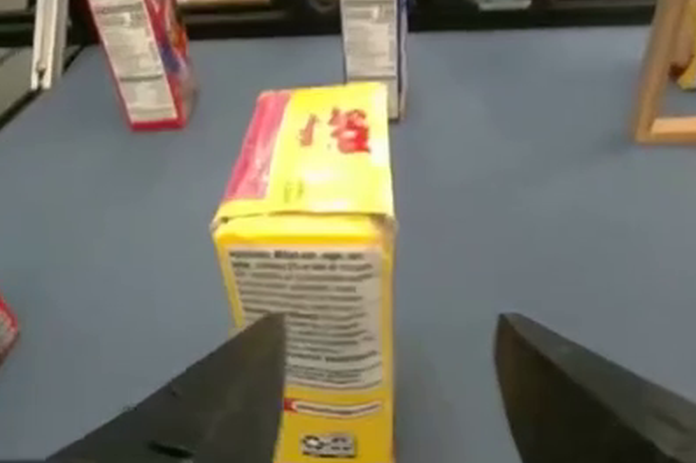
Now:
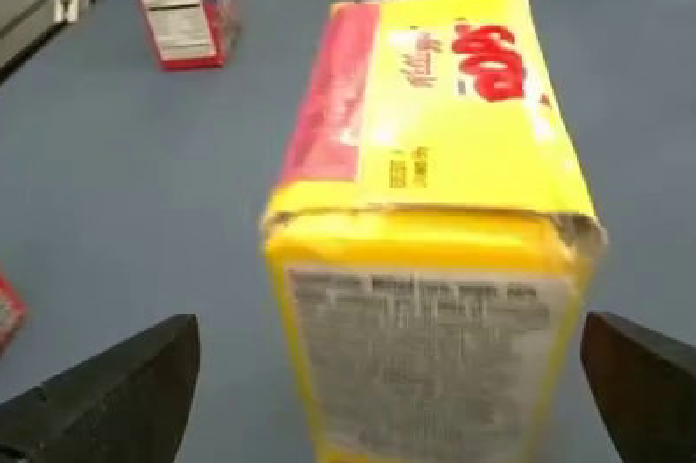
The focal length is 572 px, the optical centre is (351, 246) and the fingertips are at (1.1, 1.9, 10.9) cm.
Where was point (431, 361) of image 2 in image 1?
[313, 302]
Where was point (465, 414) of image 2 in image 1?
[339, 339]
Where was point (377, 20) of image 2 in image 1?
[286, 106]
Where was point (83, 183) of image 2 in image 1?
[65, 226]
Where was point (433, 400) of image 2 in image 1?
[319, 330]
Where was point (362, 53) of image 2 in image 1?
[274, 128]
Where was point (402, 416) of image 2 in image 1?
[302, 346]
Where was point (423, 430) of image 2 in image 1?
[316, 356]
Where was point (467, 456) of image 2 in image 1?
[347, 375]
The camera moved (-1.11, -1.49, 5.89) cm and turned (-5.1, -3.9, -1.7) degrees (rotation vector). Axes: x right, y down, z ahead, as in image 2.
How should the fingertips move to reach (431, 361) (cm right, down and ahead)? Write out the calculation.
Same point in image 1: (313, 302)
Lens distortion: small
Corrected for the turn = (313, 302) rotated by (5.1, 3.9, 1.7) degrees = (351, 250)
Disparity in y = 250 - 361 = -111 px
Pixels from centre = 250 - 246 = 4 px
Depth = (focal length × move down - pixels from centre × move ahead) / disparity = (572 × (-1.49) - 4 × 5.89) / (-111) = (-852.28 - 23.56) / (-111) = -875.84 / (-111) = 7.9 cm
Right of the camera = (x - centre x) × depth / focal length = (431 - 351) × 7.9 / 572 = 1.1 cm
Down from the camera = (y - centre y) × depth / focal length = (361 - 246) × 7.9 / 572 = 1.6 cm
Offset = (right, down, depth) - fingertips = (1.1, 1.6, 7.9) - (1.1, 1.9, 10.9) = (0.0, -0.3, -3.0) cm
Would closing now pinch that exact spot? maybe
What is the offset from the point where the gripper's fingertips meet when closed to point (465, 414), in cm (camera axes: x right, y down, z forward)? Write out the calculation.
Same point in image 1: (339, 339)
Lens distortion: small
Corrected for the turn = (339, 339) rotated by (5.1, 3.9, 1.7) degrees = (376, 288)
Disparity in y = 288 - 414 = -126 px
Pixels from centre = 288 - 246 = 42 px
Depth = (focal length × move down - pixels from centre × move ahead) / disparity = (572 × (-1.49) - 42 × 5.89) / (-126) = (-852.28 - 247.38) / (-126) = -1099.66 / (-126) = 8.7 cm
Right of the camera = (x - centre x) × depth / focal length = (465 - 351) × 8.7 / 572 = 1.7 cm
Down from the camera = (y - centre y) × depth / focal length = (414 - 246) × 8.7 / 572 = 2.6 cm
Offset = (right, down, depth) - fingertips = (1.7, 2.6, 8.7) - (1.1, 1.9, 10.9) = (0.6, 0.7, -2.2) cm
Would closing now pinch that exact spot? yes
